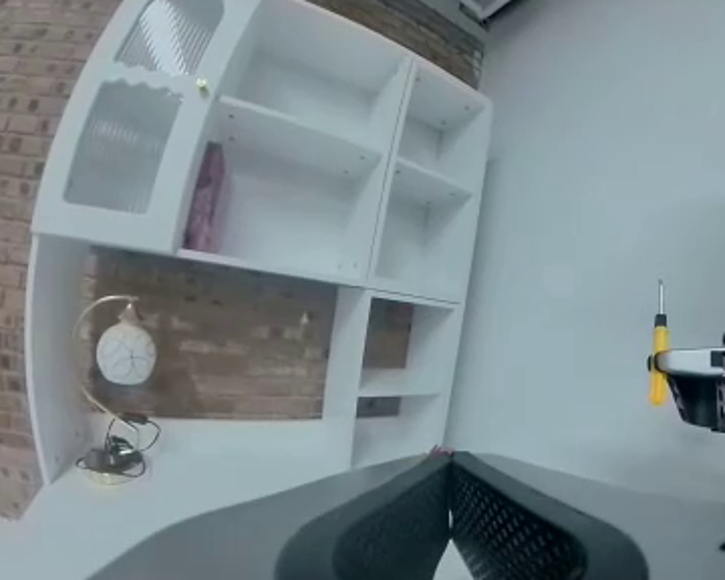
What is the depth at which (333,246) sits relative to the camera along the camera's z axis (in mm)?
944

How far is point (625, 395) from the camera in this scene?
510mm

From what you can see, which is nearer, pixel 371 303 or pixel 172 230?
pixel 172 230

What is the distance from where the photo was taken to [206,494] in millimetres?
620

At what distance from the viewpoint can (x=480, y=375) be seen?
964 millimetres

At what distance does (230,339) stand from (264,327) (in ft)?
0.356

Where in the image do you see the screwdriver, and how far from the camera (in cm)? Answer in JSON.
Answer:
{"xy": [661, 335], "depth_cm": 24.2}

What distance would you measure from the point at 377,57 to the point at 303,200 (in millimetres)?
468

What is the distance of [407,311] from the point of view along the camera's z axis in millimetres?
1066

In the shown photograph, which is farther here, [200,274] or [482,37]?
[482,37]

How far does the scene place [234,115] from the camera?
646mm

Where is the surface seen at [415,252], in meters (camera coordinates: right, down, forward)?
(0.181, -0.131, 1.041)

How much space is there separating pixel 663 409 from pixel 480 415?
59.6 centimetres

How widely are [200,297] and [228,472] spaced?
0.484m

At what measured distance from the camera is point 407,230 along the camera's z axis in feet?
3.362

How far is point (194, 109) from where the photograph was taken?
1.828ft

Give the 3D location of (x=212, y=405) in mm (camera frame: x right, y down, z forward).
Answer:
(-474, 346, 906)

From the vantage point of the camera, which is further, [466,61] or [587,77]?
[466,61]
